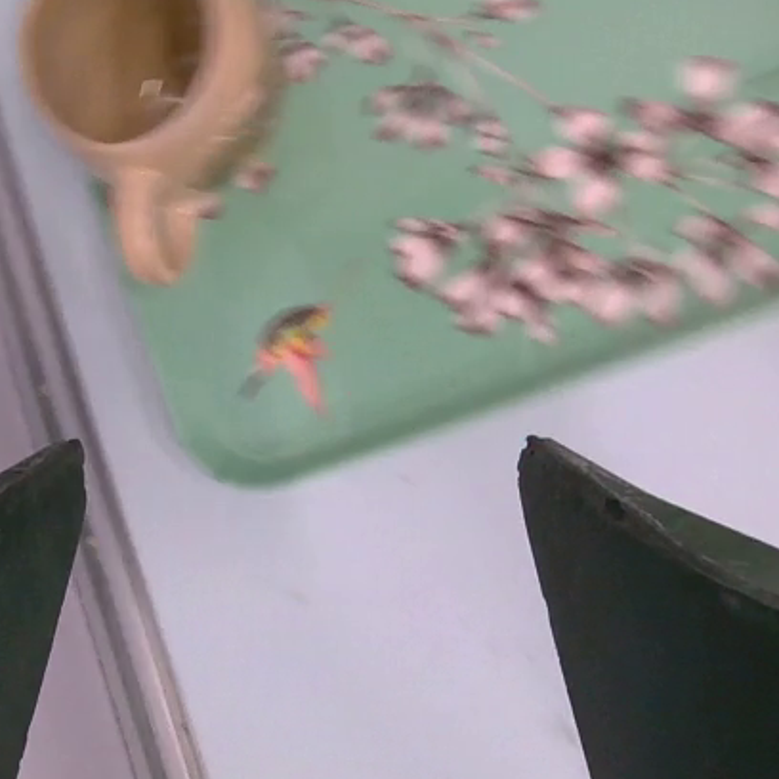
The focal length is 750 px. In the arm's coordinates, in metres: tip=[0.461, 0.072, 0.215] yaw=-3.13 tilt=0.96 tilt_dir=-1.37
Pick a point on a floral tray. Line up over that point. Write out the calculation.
Floral tray: at (583, 130)
Going straight down, the gripper lands at: (423, 425)
Offset right in the image ≈ 0.072 m
Offset up in the image ≈ 0.127 m
Image right, in the arm's axes = (cos(yaw), sin(yaw)) = (cos(-3.13), sin(-3.13)) = (-1.000, -0.012)
Image up, in the arm's axes = (-sin(yaw), cos(yaw)) = (0.012, -1.000)
Move = offset right × image right + offset up × image up = 0.072 × (-1.000, -0.012) + 0.127 × (0.012, -1.000) = (-0.070, -0.128) m
Goal = tip + move = (0.461, 0.072) + (-0.070, -0.128) = (0.391, -0.056) m
Length of the move = √((-0.070)² + (-0.128)²) = 0.146 m
Lined up already (within 0.02 m)? 0.146 ≥ 0.02, so no
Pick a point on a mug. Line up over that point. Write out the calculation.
Mug: at (149, 65)
Going straight down, the gripper lands at: (423, 425)
Offset right in the image ≈ -0.118 m
Offset up in the image ≈ 0.166 m
Image right, in the arm's axes = (cos(yaw), sin(yaw)) = (cos(-3.13), sin(-3.13)) = (-1.000, -0.012)
Image up, in the arm's axes = (-sin(yaw), cos(yaw)) = (0.012, -1.000)
Move = offset right × image right + offset up × image up = -0.118 × (-1.000, -0.012) + 0.166 × (0.012, -1.000) = (0.120, -0.165) m
Goal = tip + move = (0.461, 0.072) + (0.120, -0.165) = (0.581, -0.093) m
Length of the move = √(0.120² + (-0.165)²) = 0.204 m
Lined up already (within 0.02 m)? 0.204 ≥ 0.02, so no
